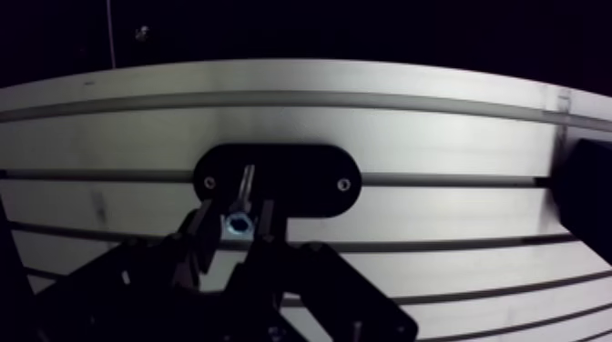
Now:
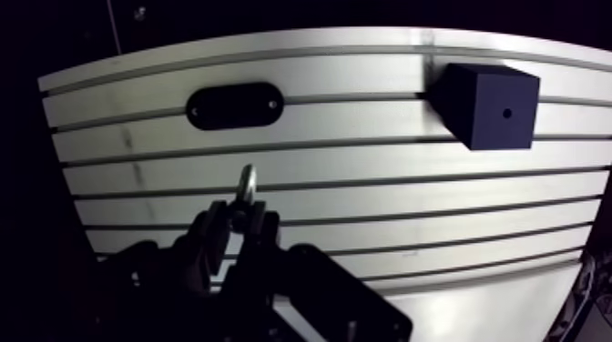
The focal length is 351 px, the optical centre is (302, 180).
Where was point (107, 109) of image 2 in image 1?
[72, 157]
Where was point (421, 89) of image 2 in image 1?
[545, 173]
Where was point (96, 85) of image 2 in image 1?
[59, 116]
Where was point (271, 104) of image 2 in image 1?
[342, 183]
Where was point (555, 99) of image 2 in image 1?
out of view
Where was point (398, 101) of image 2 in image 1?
[513, 188]
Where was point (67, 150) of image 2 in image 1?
[19, 206]
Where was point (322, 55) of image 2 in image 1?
[424, 110]
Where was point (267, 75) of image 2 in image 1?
[334, 135]
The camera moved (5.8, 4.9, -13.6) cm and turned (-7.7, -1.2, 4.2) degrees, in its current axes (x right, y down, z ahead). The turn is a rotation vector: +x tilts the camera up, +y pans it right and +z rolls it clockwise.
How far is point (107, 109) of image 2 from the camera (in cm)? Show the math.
In image 1: (72, 157)
Lens distortion: too large to triangulate
Depth by eye: about 35.9 cm
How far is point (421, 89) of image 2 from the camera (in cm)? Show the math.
In image 1: (545, 173)
Lens distortion: too large to triangulate
Depth by eye: about 34.7 cm
